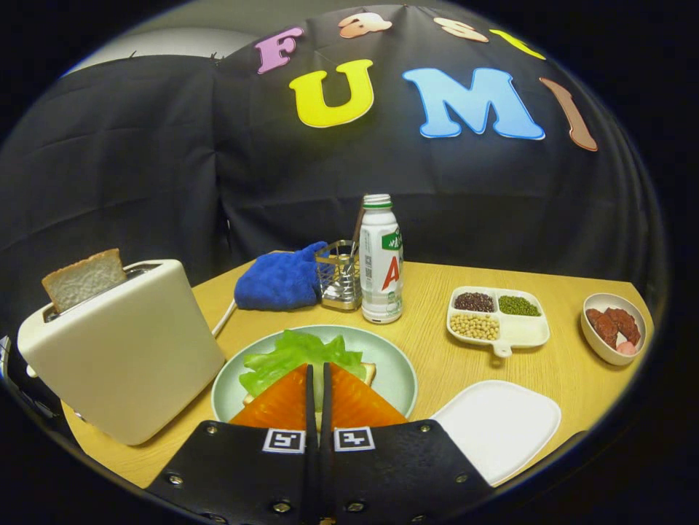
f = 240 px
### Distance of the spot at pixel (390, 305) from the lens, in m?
Close to 0.339 m.

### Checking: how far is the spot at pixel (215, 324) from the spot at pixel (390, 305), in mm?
roughly 304 mm

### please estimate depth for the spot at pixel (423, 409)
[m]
0.182 m from the camera.

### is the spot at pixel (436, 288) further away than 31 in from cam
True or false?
False.

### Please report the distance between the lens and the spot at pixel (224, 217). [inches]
Its depth is about 38.9 in.

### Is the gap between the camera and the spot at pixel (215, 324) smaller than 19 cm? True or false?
False.

